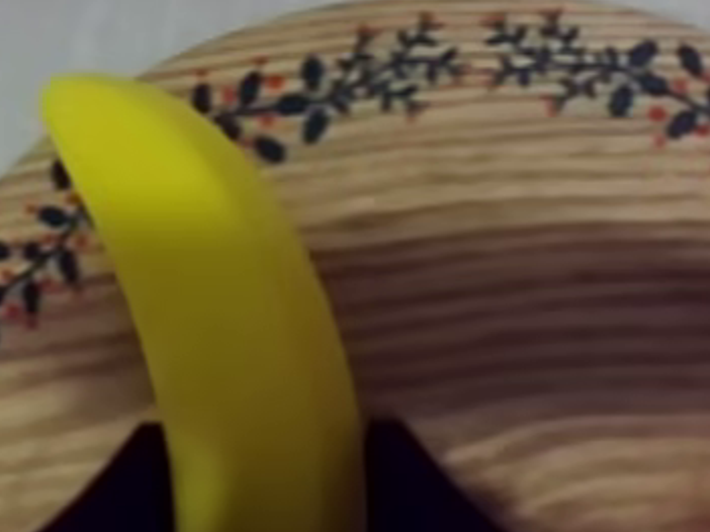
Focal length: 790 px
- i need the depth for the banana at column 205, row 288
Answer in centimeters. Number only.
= 13
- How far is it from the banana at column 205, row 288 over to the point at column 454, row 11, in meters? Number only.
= 0.08
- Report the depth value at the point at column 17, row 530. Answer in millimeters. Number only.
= 152
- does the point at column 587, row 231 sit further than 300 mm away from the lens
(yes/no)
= No
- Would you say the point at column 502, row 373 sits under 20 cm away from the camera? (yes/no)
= Yes
